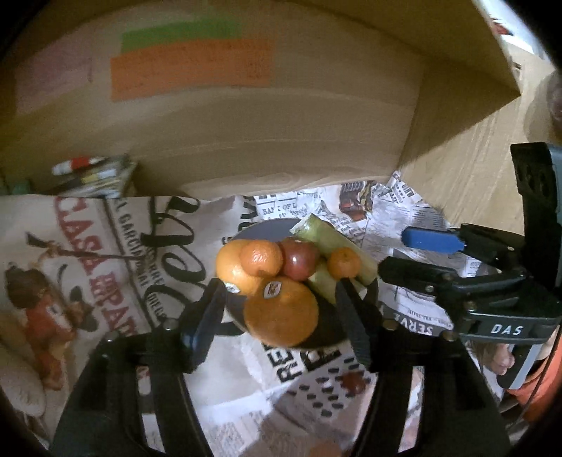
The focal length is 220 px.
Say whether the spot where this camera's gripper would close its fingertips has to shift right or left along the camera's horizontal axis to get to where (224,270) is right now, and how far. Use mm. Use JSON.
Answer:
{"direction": "left", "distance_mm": 54}

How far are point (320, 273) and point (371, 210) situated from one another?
24.6cm

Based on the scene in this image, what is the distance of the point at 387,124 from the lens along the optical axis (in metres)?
0.345

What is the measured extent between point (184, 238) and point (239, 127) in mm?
162

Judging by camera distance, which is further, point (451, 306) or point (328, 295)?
point (328, 295)

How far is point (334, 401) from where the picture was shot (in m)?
0.149

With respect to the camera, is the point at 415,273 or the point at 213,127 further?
the point at 213,127

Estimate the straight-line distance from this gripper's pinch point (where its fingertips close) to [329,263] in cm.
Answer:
9.0

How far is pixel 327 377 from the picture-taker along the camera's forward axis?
0.562 ft

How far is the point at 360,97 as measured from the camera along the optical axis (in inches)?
11.48

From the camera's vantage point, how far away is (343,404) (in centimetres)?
14.6

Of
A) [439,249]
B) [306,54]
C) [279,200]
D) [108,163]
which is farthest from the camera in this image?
[279,200]

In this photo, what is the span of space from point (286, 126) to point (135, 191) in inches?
9.16

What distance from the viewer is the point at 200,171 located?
0.926 feet

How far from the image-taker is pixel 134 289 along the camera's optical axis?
207mm

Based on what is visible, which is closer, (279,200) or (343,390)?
(343,390)

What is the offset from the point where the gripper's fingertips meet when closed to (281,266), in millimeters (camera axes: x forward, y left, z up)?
(57, -1, 0)

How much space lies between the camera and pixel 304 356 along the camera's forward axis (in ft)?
0.615

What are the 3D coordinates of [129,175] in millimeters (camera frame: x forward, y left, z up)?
(196, 171, 58)

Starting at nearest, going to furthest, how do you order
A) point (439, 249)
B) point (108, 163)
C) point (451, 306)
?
point (451, 306) < point (439, 249) < point (108, 163)

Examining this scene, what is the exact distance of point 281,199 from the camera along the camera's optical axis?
36.0 cm

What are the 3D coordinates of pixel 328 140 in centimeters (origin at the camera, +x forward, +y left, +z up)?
(32.9, -7.7, 14.2)

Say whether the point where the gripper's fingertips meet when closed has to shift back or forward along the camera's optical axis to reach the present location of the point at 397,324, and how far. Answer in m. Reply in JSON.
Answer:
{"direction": "back", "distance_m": 0.057}

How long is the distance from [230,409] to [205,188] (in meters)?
0.283

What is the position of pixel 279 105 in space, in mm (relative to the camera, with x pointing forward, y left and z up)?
(263, 3, 165)

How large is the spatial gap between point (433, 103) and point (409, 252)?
0.971 ft

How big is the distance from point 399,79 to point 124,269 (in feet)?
1.662
